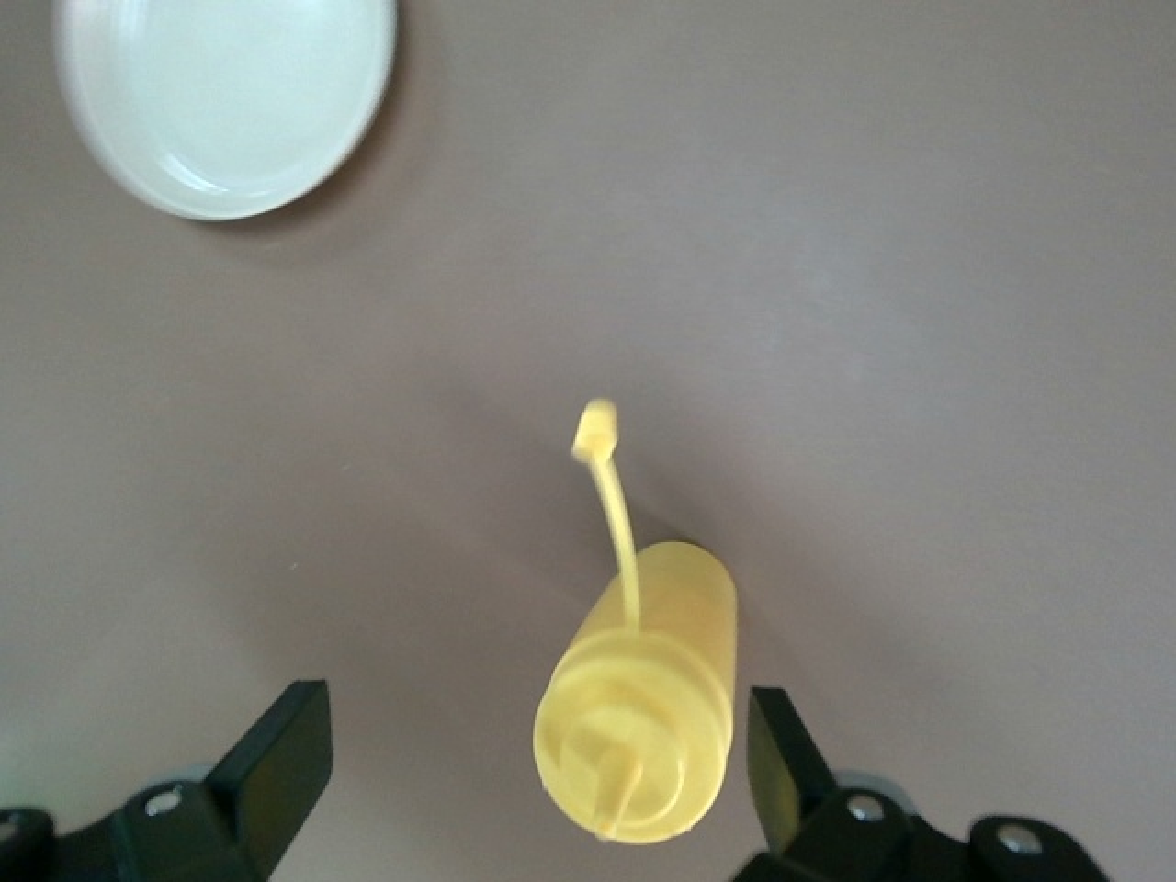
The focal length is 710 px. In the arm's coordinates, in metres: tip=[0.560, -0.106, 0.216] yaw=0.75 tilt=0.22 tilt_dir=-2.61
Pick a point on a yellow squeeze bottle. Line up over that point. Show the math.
Yellow squeeze bottle: pixel (634, 735)
Going straight down, the gripper lands at: (654, 527)
Offset right in the picture ≈ 0.013 m (measured parallel to the ground, though from here the point appears left of the landing spot)
Offset up in the picture ≈ -0.030 m
Picture right, in the arm's axes = (cos(yaw), sin(yaw)) = (cos(0.75), sin(0.75)) = (0.732, 0.682)
Picture up, in the arm's axes = (-sin(yaw), cos(yaw)) = (-0.682, 0.732)
Move = offset right × picture right + offset up × picture up = 0.013 × (0.732, 0.682) + (-0.030) × (-0.682, 0.732) = (0.030, -0.013) m
New position = tip + move = (0.560, -0.106) + (0.030, -0.013) = (0.590, -0.119) m
Length of the move = √(0.030² + (-0.013)²) = 0.033 m
Lined up before moving (within 0.02 m)? 0.033 ≥ 0.02, so no
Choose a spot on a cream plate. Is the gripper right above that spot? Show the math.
Cream plate: pixel (230, 92)
Going straight down, the gripper lands at: (654, 527)
Offset right in the picture ≈ -0.238 m
Offset up in the picture ≈ 0.246 m
Picture right, in the arm's axes = (cos(yaw), sin(yaw)) = (cos(0.75), sin(0.75)) = (0.732, 0.682)
Picture up, in the arm's axes = (-sin(yaw), cos(yaw)) = (-0.682, 0.732)
Move = offset right × picture right + offset up × picture up = -0.238 × (0.732, 0.682) + 0.246 × (-0.682, 0.732) = (-0.342, 0.018) m
New position = tip + move = (0.560, -0.106) + (-0.342, 0.018) = (0.218, -0.088) m
Length of the move = √((-0.342)² + 0.018²) = 0.342 m
Lined up (within 0.02 m)? 0.342 ≥ 0.02, so no
